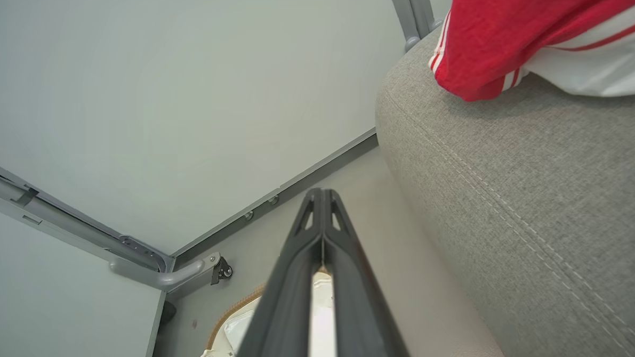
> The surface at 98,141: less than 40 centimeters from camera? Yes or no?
No.
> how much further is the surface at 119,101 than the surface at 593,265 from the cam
40.6 centimeters.
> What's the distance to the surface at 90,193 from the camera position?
65.7 centimeters.
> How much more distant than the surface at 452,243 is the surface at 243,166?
46.7 centimeters.
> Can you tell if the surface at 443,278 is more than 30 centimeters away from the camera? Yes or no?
Yes.
